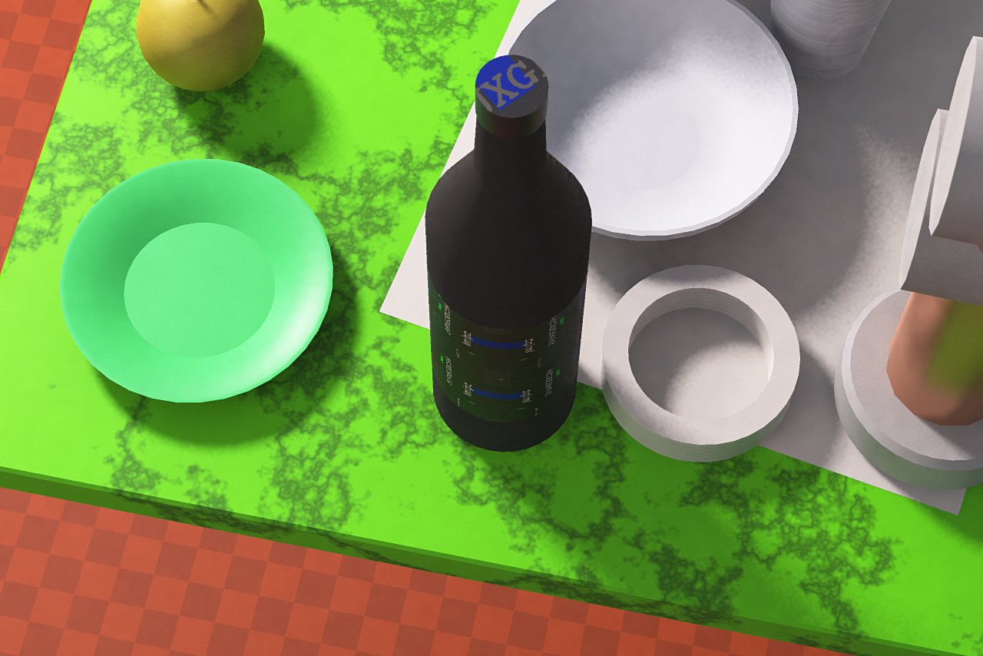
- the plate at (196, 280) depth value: 119.6 cm
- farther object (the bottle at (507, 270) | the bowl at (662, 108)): the bowl
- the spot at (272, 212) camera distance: 120.4 cm
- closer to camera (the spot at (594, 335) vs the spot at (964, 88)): the spot at (964, 88)
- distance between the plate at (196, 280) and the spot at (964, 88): 46.9 cm
